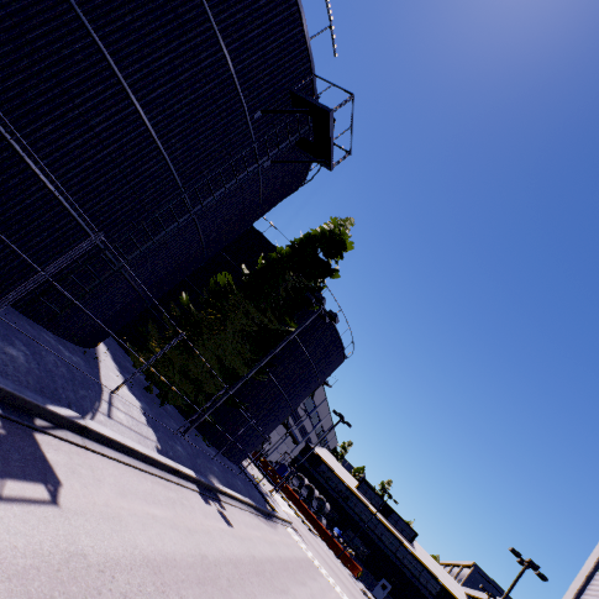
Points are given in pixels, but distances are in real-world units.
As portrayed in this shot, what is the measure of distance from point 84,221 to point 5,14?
4743 millimetres

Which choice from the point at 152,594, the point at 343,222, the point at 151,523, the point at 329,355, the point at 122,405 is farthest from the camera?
the point at 329,355

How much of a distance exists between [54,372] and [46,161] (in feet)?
17.6

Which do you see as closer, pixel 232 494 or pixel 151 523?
pixel 151 523

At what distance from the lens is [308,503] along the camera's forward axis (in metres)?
56.2

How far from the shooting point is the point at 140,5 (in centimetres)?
1009

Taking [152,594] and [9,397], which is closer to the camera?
[152,594]

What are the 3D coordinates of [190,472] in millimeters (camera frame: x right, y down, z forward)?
(-3812, 6064, 13549)

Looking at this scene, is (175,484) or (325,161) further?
(325,161)

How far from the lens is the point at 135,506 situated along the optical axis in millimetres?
8060

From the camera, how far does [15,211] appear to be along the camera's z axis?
9.93 metres

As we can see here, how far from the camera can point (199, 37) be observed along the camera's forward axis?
36.5 feet

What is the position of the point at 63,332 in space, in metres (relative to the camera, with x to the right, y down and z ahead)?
(-7.96, 1.15, 13.12)

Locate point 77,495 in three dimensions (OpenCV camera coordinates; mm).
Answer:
(-3704, 3276, 6396)

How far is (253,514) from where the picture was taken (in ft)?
66.5

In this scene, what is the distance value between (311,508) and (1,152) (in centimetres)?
5464

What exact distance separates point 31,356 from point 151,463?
4.35 meters

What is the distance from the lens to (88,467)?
24.9 ft

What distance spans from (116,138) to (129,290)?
18.0 feet

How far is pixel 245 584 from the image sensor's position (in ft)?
33.8

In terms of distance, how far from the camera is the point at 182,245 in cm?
1471

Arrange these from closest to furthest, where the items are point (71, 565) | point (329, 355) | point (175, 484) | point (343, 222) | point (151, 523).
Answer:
point (71, 565) → point (151, 523) → point (175, 484) → point (343, 222) → point (329, 355)

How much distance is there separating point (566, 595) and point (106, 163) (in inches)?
985
